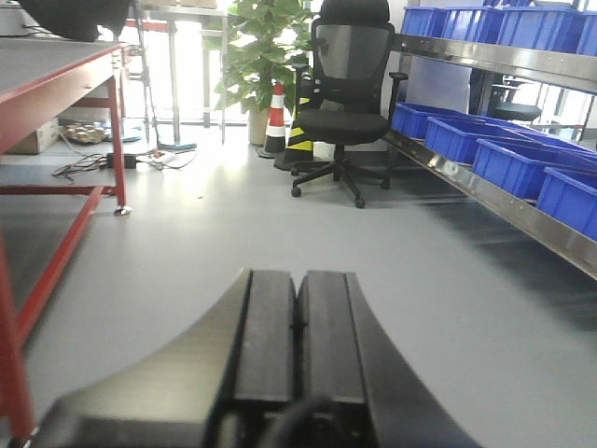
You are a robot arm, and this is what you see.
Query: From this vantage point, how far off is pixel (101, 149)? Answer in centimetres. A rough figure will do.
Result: Close to 317 centimetres.
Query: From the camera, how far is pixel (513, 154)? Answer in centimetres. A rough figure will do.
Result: Roughly 184 centimetres from the viewpoint.
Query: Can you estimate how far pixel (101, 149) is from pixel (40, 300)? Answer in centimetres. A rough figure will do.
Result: It's about 195 centimetres.
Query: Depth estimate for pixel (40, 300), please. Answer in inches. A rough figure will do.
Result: Estimated at 55 inches.
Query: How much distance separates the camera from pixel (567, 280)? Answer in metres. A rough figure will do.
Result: Close to 1.97 metres.
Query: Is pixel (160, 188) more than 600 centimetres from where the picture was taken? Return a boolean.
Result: false
